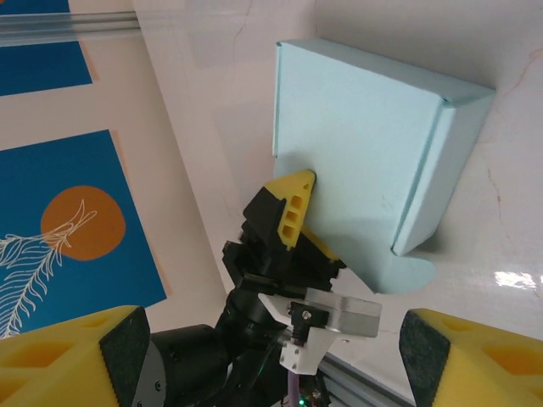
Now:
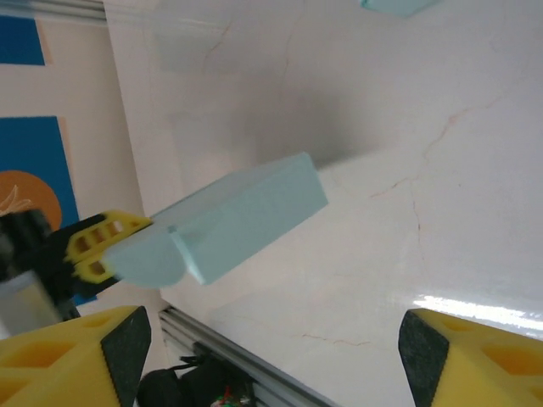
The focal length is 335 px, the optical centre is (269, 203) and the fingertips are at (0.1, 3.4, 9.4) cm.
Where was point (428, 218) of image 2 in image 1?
[511, 191]
